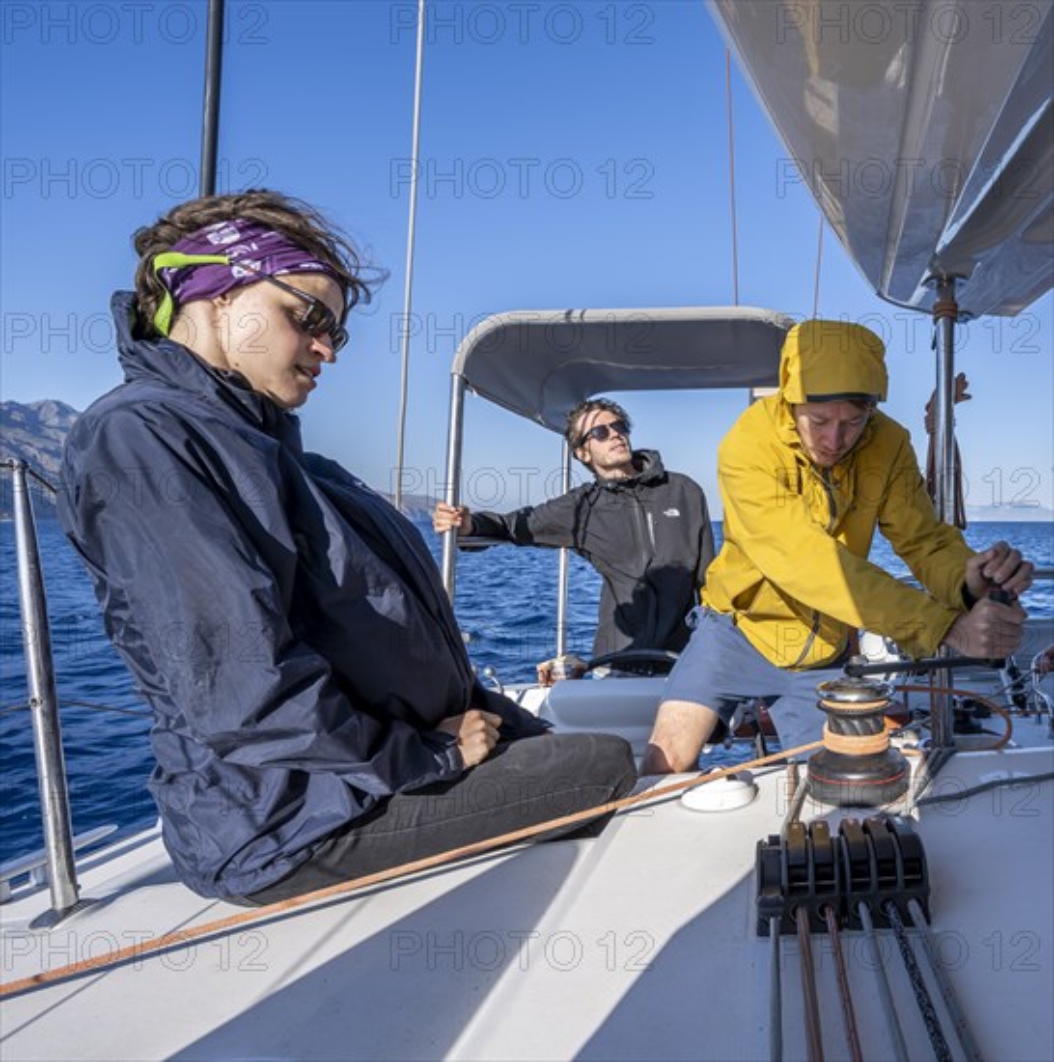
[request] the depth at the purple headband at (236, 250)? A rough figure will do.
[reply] around 1.73 meters
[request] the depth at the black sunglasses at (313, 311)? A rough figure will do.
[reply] around 1.77 meters
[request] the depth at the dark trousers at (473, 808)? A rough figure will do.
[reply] around 1.80 meters
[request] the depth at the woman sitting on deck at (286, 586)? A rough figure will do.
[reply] around 1.66 meters
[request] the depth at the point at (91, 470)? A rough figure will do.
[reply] around 1.58 meters
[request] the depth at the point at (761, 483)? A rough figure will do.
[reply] around 2.20 meters
